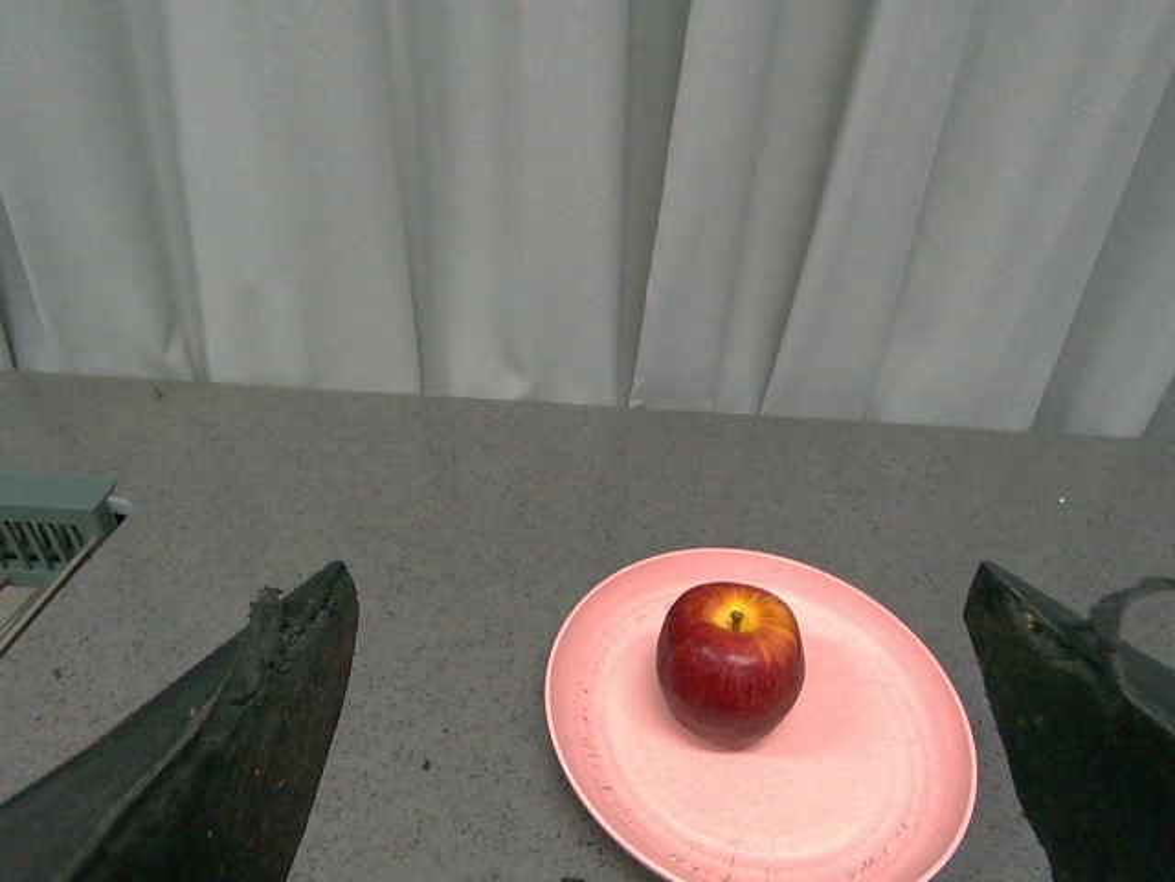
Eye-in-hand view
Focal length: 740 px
The plate at pixel column 858, row 791 and the apple at pixel column 727, row 644 sit about 4.2 inches from each other.
The apple is roughly 2.9 inches across.
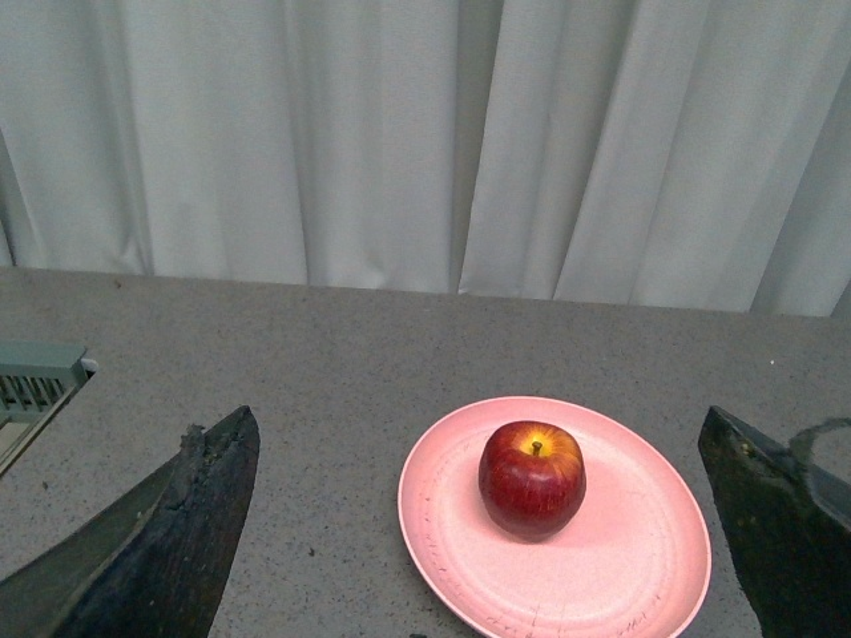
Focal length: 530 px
The apple at pixel column 529, row 465 and the plate at pixel column 625, row 572 sit about 4.2 inches from each other.
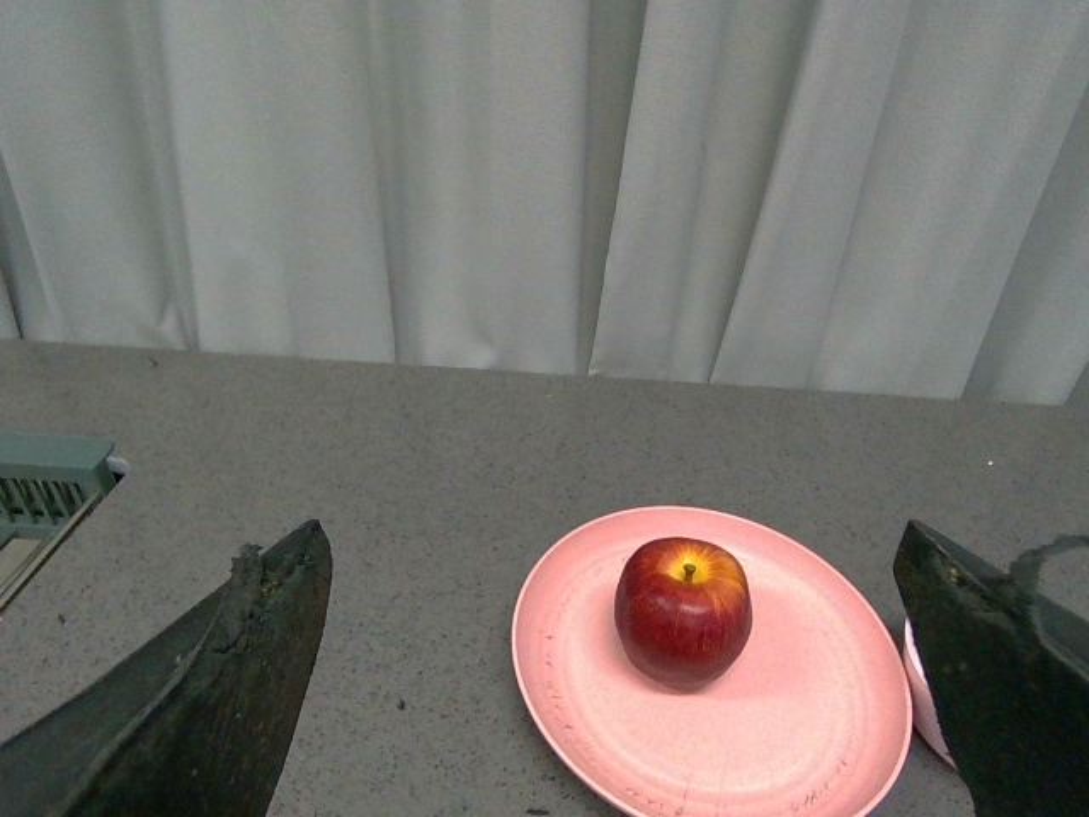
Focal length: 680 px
The plate at pixel column 803, row 727 and the apple at pixel column 683, row 605 sit about 4.2 inches from each other.
